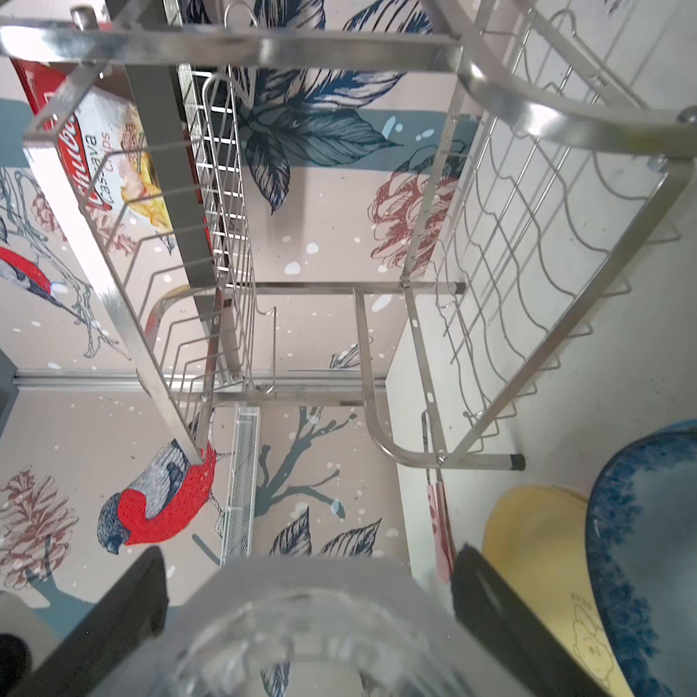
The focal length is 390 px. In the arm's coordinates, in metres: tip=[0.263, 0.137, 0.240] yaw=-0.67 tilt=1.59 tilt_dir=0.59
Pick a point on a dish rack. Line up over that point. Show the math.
Dish rack: at (544, 93)
Going straight down, the gripper lands at: (451, 574)
Error right in the picture: about 0.138 m
Error up in the picture: about 0.083 m
Picture right, in the arm's axes = (cos(yaw), sin(yaw)) = (cos(-0.67), sin(-0.67)) = (0.784, -0.621)
Picture up, in the arm's axes = (-sin(yaw), cos(yaw)) = (0.621, 0.784)
Move = error right * picture right + error up * picture up = 0.138 * (0.784, -0.621) + 0.083 * (0.621, 0.784) = (0.160, -0.021) m
Target = tip + move = (0.263, 0.137) + (0.160, -0.021) = (0.423, 0.116) m
Length of the move = sqrt(0.160^2 + (-0.021)^2) = 0.161 m
Lined up before moving (within 0.02 m)? 0.161 >= 0.02, so no
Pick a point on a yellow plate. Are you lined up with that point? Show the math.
Yellow plate: at (532, 545)
Going straight down, the gripper lands at: (451, 574)
Error right in the picture: about -0.128 m, after correcting for the viewing angle (in raw pixels, the point is right of the landing spot)
Error up in the picture: about 0.205 m
Picture right, in the arm's axes = (cos(yaw), sin(yaw)) = (cos(-0.67), sin(-0.67)) = (0.784, -0.621)
Picture up, in the arm's axes = (-sin(yaw), cos(yaw)) = (0.621, 0.784)
Move = error right * picture right + error up * picture up = -0.128 * (0.784, -0.621) + 0.205 * (0.621, 0.784) = (0.027, 0.240) m
Target = tip + move = (0.263, 0.137) + (0.027, 0.240) = (0.290, 0.377) m
Length of the move = sqrt(0.027^2 + 0.240^2) = 0.242 m
Lined up (within 0.02 m)? 0.242 >= 0.02, so no
